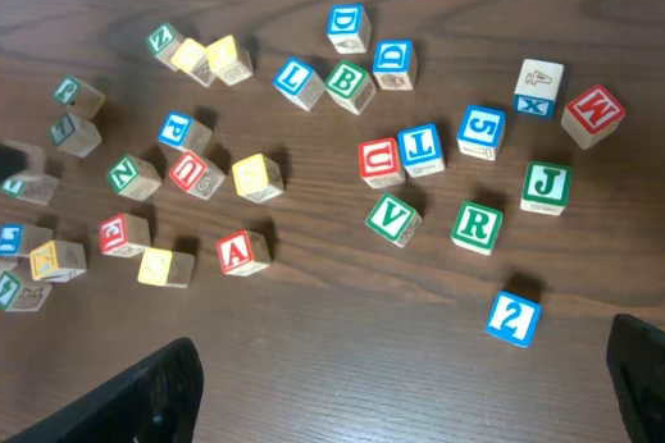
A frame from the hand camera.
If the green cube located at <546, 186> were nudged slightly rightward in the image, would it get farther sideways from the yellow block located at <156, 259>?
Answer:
Yes
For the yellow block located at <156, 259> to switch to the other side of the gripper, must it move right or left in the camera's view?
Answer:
Right
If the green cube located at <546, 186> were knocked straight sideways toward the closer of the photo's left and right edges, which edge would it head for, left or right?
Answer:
Right
